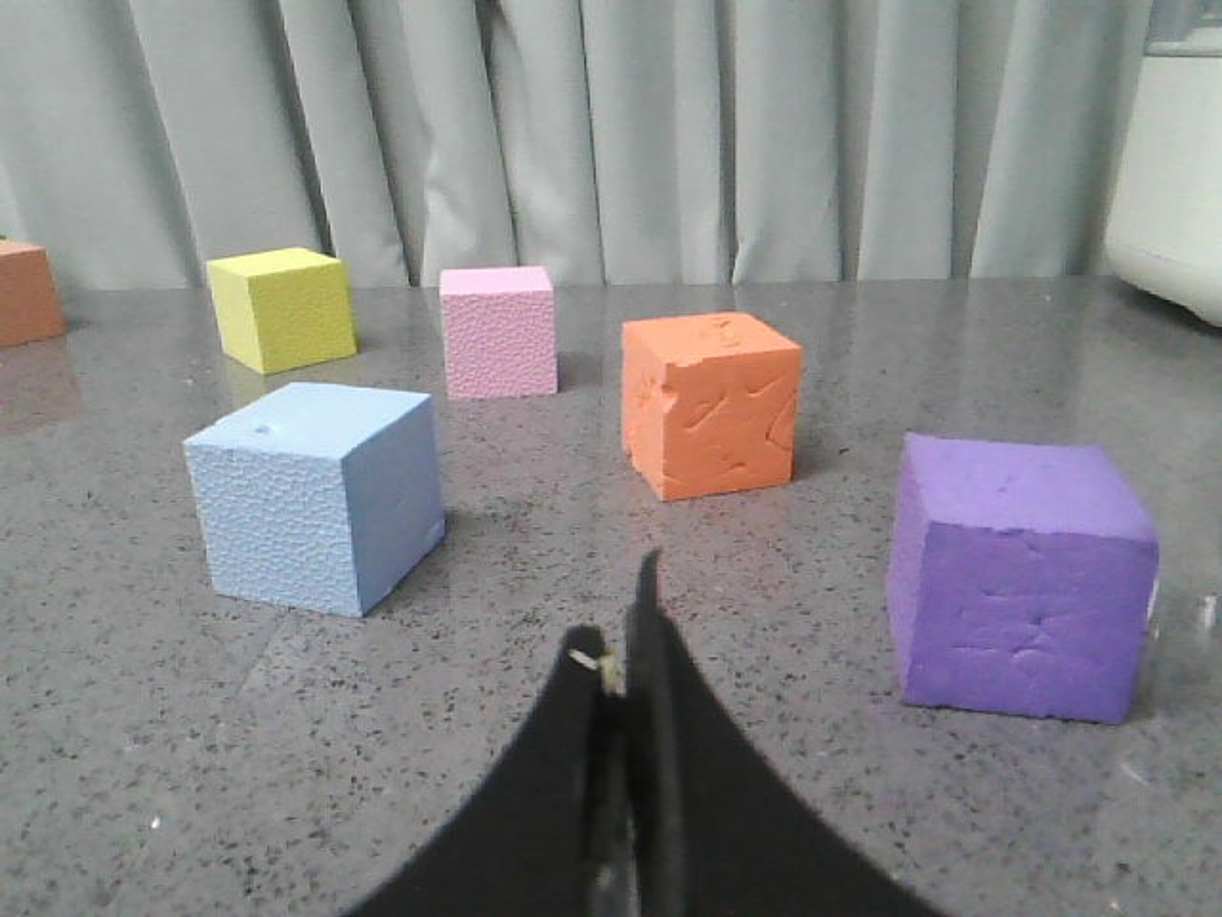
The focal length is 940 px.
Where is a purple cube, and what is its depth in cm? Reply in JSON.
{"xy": [1024, 549], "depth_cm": 24.6}
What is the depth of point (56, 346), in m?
0.623
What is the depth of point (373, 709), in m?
0.274
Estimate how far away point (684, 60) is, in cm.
69.0
